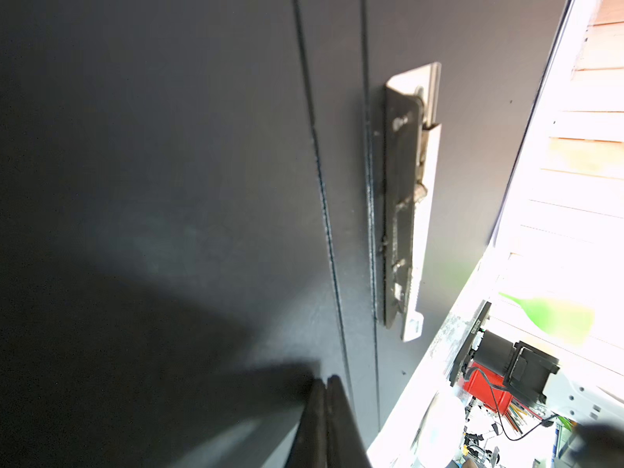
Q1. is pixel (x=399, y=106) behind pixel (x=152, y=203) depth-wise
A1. yes

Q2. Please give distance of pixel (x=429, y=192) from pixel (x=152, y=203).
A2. roughly 8.3 cm

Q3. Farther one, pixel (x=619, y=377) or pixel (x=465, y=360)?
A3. pixel (x=619, y=377)

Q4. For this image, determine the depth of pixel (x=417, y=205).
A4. roughly 8.1 cm

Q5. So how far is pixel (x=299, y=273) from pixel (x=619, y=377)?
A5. roughly 99.6 cm

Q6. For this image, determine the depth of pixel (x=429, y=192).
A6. roughly 9.1 cm

